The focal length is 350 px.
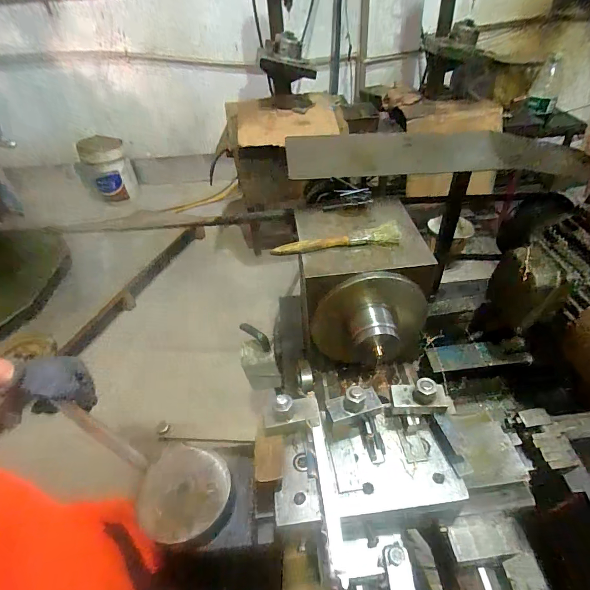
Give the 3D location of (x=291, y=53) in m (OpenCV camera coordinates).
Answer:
(-0.007, -1.137, 1.851)

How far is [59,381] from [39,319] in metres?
1.621

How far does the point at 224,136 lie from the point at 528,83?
5.043ft

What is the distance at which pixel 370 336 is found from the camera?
394 millimetres

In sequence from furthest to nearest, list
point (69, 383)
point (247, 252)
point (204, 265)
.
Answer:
point (247, 252), point (204, 265), point (69, 383)

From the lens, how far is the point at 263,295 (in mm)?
2105

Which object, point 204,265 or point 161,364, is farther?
point 204,265

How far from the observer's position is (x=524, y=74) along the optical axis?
1.649m

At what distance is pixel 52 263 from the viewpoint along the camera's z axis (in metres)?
1.954

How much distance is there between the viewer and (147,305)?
196.5cm

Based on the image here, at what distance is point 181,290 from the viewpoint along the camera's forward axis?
2113 mm

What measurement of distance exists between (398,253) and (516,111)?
234.2 cm

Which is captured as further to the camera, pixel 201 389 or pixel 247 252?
pixel 247 252

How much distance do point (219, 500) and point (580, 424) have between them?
43.2cm

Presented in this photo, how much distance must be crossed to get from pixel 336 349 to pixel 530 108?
8.589 feet

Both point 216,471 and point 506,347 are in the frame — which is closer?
point 216,471

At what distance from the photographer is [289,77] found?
1945 mm

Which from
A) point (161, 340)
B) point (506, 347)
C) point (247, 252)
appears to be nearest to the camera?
point (506, 347)

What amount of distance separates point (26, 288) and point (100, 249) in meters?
0.411

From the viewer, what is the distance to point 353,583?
306 mm

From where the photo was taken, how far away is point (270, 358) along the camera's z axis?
0.775 m

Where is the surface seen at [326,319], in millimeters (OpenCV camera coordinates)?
(40, 34, 437)

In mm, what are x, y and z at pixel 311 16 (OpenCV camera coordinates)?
(116, -1698, 2411)
